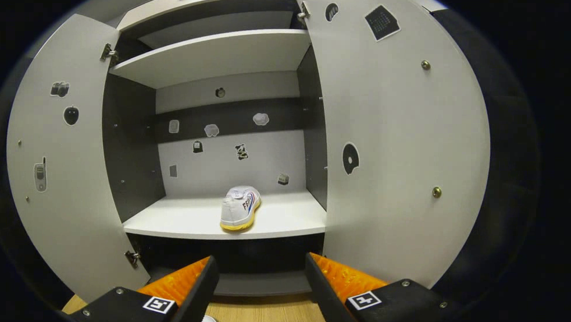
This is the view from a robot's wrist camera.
Q1. Need depth of the open cabinet seen at <219, 55> from the camera. Round it. Write numbers in words.
A1. thirty-nine centimetres

Q2. For this photo, is the surface at <261, 90> or the surface at <385, 179> closer to the camera?
A2. the surface at <385, 179>

Q3. Which one is farther, camera-wise: the surface at <273, 67> or the surface at <349, 145>?
A3. the surface at <273, 67>

Q4. Any idea how far the surface at <137, 276> is from the surface at <273, 67>? Round it. Write numbers in words.
A4. eighty-one centimetres

